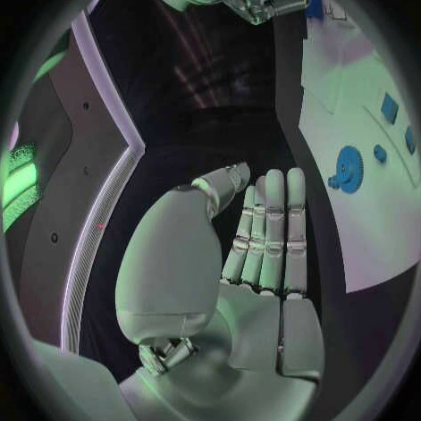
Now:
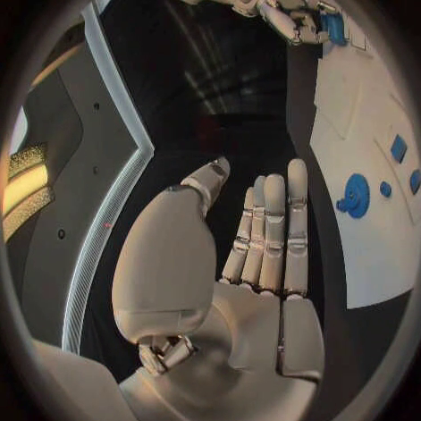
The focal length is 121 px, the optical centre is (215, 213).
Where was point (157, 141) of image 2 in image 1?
[148, 138]
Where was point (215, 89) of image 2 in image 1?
[205, 83]
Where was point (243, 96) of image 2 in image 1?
[233, 88]
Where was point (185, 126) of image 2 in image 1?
[176, 122]
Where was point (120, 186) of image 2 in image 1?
[111, 185]
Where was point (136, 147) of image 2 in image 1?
[127, 145]
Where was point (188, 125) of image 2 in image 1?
[178, 121]
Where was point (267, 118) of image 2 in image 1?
[258, 109]
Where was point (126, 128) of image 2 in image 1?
[117, 126]
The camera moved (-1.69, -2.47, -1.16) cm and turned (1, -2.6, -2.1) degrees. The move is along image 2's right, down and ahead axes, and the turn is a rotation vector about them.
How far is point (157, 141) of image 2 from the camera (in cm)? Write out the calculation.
In image 1: (148, 138)
Lens distortion: too large to triangulate
Depth ~ 149.0 cm
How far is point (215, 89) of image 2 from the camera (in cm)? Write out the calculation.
In image 1: (205, 83)
Lens distortion: small
With the camera's turn undone = (205, 83) rotated by (-1, 2.6, 2.1) degrees = (215, 88)
Disparity in y = 88 - 89 = -1 px, too small to triangulate
Depth ~ 76.8 cm
